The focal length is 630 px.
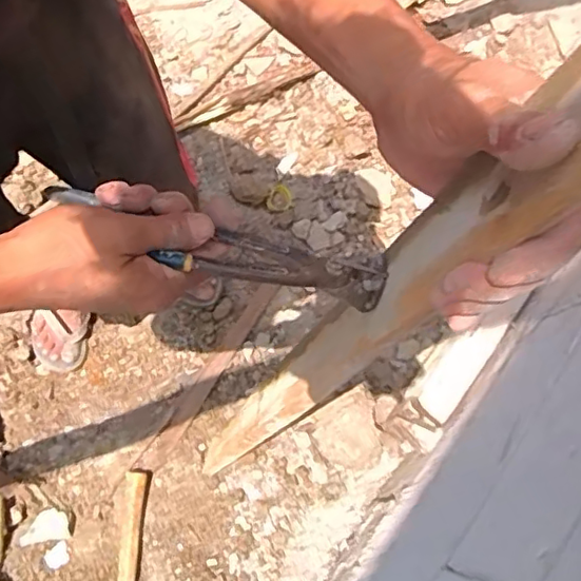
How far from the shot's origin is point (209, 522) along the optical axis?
109.1cm

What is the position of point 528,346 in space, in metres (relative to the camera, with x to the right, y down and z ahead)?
(0.345, 0.079, 0.976)

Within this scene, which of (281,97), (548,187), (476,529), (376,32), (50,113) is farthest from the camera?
(281,97)

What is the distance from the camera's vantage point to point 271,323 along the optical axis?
3.951 feet

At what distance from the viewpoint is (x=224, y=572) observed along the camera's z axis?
1070 mm

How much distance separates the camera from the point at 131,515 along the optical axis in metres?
1.048

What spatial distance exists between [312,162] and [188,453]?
0.631m

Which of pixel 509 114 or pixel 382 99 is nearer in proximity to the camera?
pixel 509 114

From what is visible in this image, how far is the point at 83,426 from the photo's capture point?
1.119 meters

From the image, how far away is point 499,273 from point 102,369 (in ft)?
3.271

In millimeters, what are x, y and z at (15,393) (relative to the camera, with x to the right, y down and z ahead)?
(-505, 189, 1122)

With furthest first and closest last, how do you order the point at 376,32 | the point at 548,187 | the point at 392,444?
the point at 392,444, the point at 376,32, the point at 548,187

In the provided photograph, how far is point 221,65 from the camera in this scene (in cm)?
135.2

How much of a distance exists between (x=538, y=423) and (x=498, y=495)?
9.7 centimetres

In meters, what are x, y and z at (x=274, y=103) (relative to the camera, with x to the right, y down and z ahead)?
(-0.036, -0.408, 1.352)

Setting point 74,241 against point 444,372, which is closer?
point 74,241

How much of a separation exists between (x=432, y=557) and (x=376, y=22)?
792 mm

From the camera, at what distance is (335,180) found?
4.263 feet

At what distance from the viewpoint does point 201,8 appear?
1.361m

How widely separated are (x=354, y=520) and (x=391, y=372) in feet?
0.837

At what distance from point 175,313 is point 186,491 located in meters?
0.313

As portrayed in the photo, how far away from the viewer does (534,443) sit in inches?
29.03

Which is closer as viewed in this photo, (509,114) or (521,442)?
(509,114)
